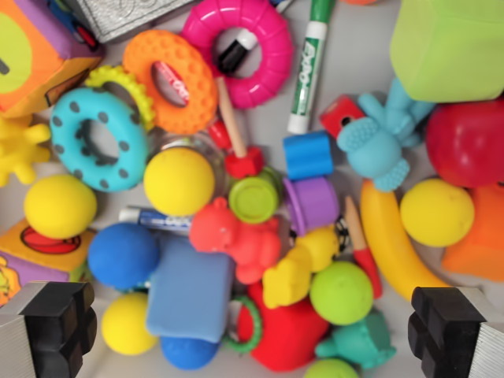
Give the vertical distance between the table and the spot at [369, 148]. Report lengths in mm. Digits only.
42
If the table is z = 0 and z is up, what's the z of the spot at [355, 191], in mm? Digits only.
0
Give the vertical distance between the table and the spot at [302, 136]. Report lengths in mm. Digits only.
17
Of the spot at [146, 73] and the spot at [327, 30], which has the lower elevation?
spot at [327, 30]
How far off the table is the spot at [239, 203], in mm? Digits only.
33
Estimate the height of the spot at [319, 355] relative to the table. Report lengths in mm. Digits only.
37
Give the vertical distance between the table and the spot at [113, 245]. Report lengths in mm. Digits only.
58
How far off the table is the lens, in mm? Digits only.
377
